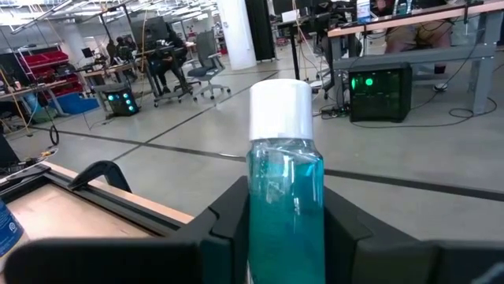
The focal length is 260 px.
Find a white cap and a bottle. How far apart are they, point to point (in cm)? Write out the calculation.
White cap: pixel (280, 95), depth: about 9.7 cm
Bottle: pixel (284, 158), depth: about 8.7 cm
Difference in the image plane: about 2.3 cm
Depth difference = 9.7 - 8.7 = 1.0 cm
Straight-line distance = sqrt(difference in the image plane^2 + depth difference^2) = sqrt(2.3^2 + 1.0^2) = 2.5 cm
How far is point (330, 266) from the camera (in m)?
0.07
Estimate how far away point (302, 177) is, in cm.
8.3
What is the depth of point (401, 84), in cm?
216.3
